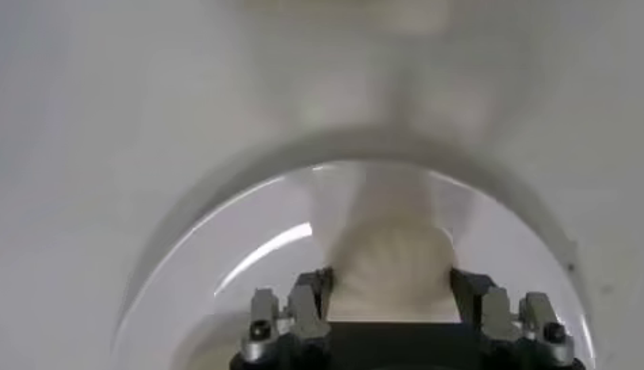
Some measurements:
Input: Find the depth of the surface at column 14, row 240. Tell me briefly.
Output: Depth: 12.2 inches.
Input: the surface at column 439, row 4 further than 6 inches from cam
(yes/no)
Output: yes
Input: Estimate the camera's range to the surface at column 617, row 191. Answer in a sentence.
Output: The depth is 12.0 inches.
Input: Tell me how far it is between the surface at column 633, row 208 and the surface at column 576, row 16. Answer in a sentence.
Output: That's roughly 5.8 inches.
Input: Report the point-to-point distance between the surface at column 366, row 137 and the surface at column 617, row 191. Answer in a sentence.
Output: I'd say 7.5 inches.
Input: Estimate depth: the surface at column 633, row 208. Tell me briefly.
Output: Approximately 12.0 inches.
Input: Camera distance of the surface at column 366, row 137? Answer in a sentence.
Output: It's roughly 12.0 inches from the lens.
